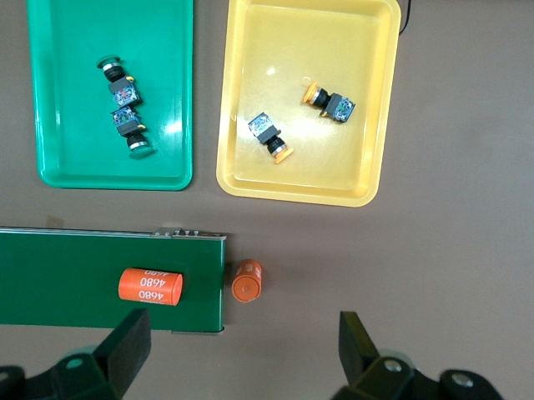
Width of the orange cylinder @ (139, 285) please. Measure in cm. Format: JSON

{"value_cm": 4.5}

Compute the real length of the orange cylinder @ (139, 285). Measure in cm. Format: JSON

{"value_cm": 9.0}

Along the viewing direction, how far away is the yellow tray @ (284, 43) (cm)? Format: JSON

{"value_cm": 52.3}

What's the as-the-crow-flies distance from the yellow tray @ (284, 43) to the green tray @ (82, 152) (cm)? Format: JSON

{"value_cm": 38.4}

